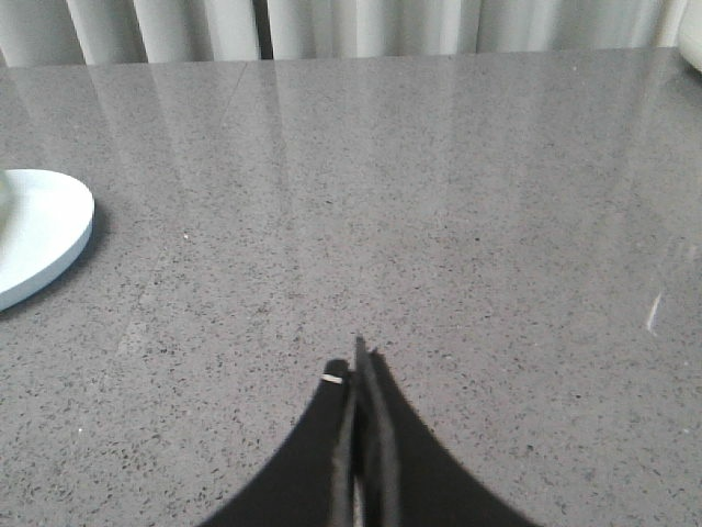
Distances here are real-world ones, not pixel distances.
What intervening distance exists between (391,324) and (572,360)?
0.106m

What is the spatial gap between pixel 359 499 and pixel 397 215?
0.339 m

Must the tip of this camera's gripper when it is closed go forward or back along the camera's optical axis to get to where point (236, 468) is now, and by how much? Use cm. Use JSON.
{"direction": "forward", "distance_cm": 14.9}

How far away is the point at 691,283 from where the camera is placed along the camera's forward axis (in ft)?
1.174

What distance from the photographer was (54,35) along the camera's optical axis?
742mm

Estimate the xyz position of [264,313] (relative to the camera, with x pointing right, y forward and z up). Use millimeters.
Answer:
(-53, 348, -40)

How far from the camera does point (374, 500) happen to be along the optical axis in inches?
2.87

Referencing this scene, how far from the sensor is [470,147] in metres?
0.520

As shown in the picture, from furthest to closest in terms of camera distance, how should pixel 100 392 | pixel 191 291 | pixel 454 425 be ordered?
pixel 191 291
pixel 100 392
pixel 454 425

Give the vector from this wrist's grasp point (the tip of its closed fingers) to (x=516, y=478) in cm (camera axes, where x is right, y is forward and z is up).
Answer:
(7.7, 14.0, -7.5)

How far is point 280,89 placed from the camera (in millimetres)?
654

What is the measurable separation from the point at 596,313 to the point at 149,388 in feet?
0.890

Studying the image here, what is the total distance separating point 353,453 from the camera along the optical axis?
8.6cm

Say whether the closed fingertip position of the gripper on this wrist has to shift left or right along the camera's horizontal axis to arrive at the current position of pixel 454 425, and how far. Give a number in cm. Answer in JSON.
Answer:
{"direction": "right", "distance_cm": 5.2}

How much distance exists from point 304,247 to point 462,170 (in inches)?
6.80

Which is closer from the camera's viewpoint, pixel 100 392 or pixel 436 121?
pixel 100 392

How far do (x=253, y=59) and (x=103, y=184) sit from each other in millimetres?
344

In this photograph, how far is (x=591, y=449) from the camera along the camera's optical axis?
267mm

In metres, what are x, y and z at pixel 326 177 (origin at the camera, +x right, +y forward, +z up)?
(-0.019, 0.484, 0.066)

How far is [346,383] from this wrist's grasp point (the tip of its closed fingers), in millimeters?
19

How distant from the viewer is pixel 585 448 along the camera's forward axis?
267 mm

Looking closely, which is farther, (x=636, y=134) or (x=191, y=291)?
(x=636, y=134)

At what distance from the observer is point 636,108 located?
0.576 m

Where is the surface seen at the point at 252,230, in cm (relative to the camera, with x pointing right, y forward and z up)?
(-7.4, 42.3, 1.6)

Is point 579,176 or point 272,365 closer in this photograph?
point 272,365

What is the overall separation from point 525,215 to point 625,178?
0.363ft

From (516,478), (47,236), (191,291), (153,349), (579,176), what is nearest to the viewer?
(516,478)
